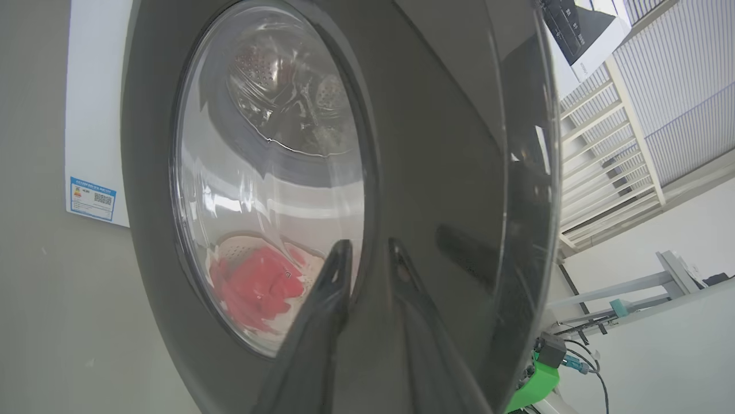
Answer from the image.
[request] How much deeper does the spot at x=102, y=234 sit in the image than the blue label near x=92, y=198? Don't use digits. It may not be in the frame, in which case answer "NOT_FOUND".
[reply] three inches
[request] please estimate depth for the spot at x=143, y=396
Don't use digits.
[reply] nineteen inches
